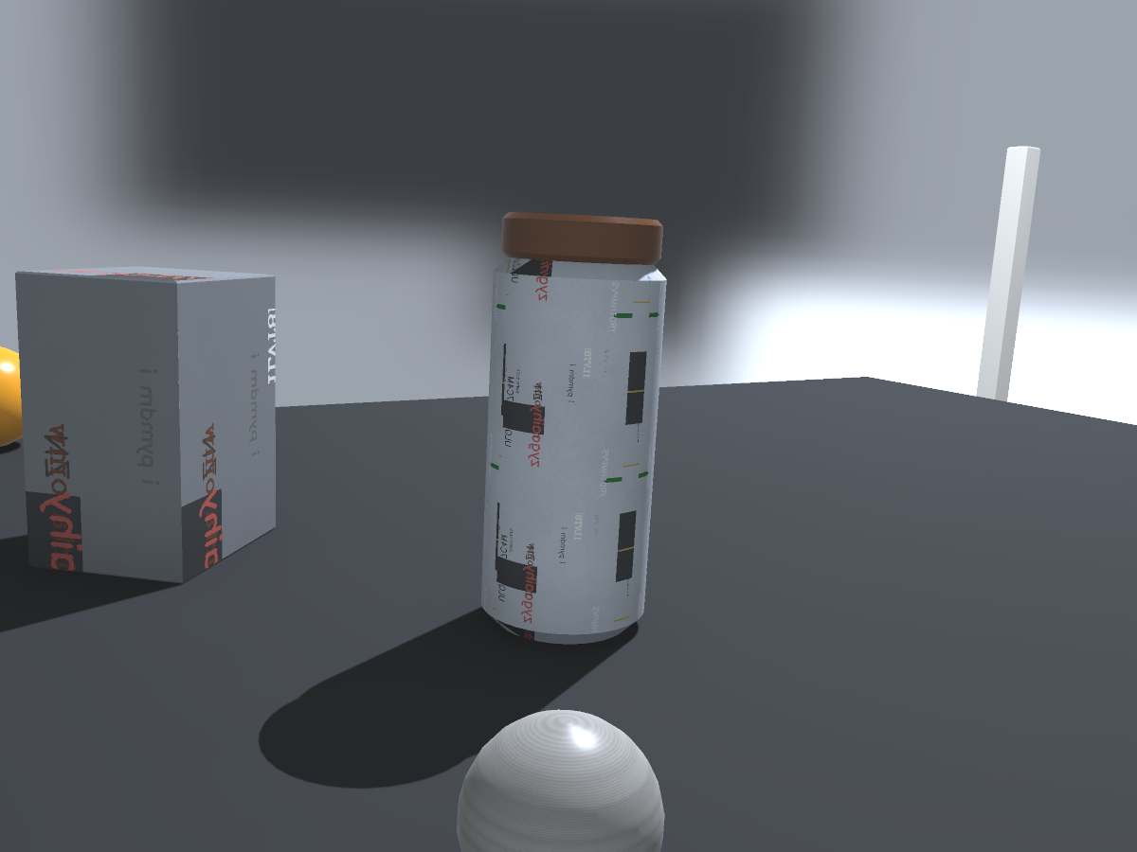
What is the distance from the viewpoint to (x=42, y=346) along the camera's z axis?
386 mm

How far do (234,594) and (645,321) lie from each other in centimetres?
18.7

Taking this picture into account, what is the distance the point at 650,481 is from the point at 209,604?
168mm

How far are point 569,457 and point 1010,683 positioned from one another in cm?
16.6

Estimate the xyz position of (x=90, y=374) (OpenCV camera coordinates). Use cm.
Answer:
(-18.0, -1.9, 38.5)

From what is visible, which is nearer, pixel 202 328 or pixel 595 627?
pixel 595 627

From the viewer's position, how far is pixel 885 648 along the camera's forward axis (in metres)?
0.37

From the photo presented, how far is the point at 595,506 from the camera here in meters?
0.34

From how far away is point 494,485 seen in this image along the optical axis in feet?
1.16

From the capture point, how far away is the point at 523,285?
0.33 m

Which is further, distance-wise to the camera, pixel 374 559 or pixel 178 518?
pixel 374 559

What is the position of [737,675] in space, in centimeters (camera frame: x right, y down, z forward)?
(5.6, 8.2, 33.7)

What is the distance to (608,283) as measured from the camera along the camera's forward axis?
32.8 centimetres

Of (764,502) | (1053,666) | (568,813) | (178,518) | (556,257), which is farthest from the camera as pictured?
(764,502)

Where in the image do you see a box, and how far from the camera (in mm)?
[146, 417], 384 mm

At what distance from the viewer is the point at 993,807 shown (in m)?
0.27

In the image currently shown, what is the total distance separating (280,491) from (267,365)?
10.6 centimetres

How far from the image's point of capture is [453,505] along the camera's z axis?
0.53m
